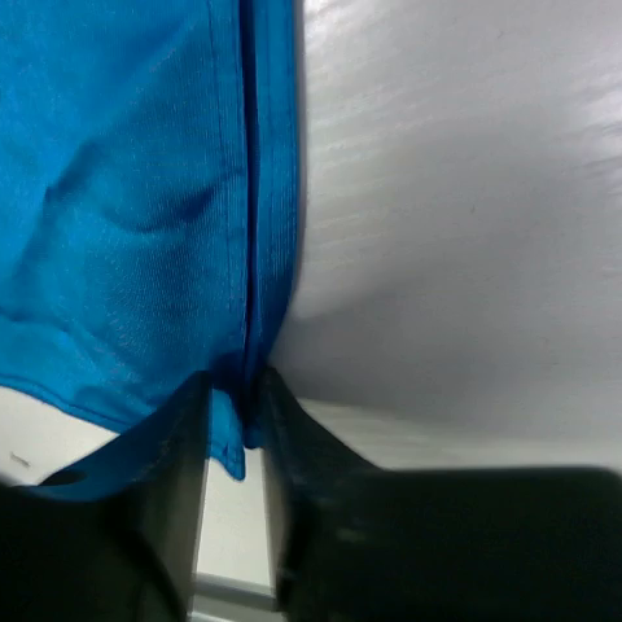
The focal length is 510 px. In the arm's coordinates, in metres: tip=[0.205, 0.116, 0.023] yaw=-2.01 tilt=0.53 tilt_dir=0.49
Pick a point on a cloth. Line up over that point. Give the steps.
Cloth: pixel (66, 182)
Spot straight below the gripper: (241, 371)
Gap right in the image ≈ -0.051 m
Gap up in the image ≈ 0.051 m
Image right, in the arm's axes = (cos(yaw), sin(yaw)) = (cos(-2.01), sin(-2.01)) = (-0.425, -0.905)
Image up, in the arm's axes = (-sin(yaw), cos(yaw)) = (0.905, -0.425)
Move = gap right × image right + gap up × image up = -0.051 × (-0.425, -0.905) + 0.051 × (0.905, -0.425) = (0.068, 0.024) m
Goal = tip + move = (0.205, 0.116) + (0.068, 0.024) = (0.273, 0.140) m
Distance to move = √(0.068² + 0.024²) = 0.072 m
Lined up already (within 0.02 m)? 0.072 ≥ 0.02, so no
